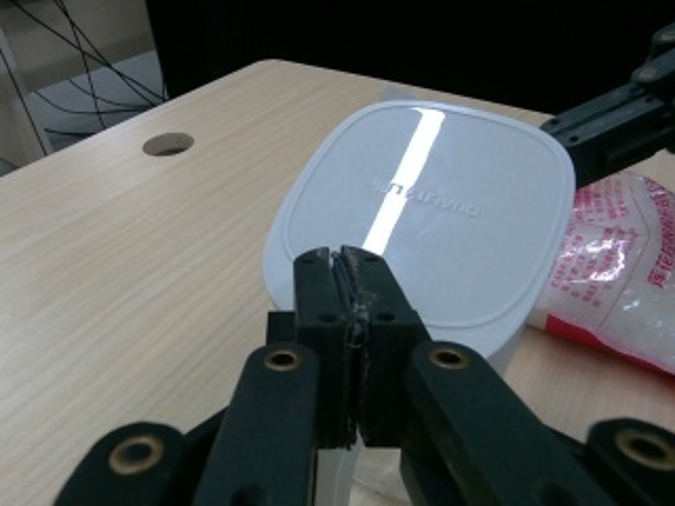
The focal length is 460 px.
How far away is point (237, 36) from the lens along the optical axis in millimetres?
1237

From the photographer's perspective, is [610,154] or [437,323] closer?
[437,323]

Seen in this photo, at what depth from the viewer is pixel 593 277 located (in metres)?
0.23

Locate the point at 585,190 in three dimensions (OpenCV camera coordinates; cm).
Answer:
(14.4, -3.7, 28.0)

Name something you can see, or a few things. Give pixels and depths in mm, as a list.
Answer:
- lid [427, 216]: 122 mm

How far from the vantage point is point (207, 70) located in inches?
52.55

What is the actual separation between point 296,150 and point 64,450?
0.984 ft

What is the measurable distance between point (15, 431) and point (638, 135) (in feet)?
0.94

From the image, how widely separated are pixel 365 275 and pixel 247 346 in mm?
166

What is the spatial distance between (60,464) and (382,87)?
484mm

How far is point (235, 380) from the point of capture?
0.749ft

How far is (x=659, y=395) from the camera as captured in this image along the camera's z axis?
23.1 cm

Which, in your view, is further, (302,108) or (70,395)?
(302,108)

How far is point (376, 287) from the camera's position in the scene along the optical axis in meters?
0.09

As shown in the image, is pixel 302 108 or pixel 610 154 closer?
pixel 610 154

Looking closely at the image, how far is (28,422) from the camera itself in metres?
0.21

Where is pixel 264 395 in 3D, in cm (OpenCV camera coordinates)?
(-1.0, 1.9, 6.2)

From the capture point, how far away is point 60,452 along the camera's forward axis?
196 millimetres
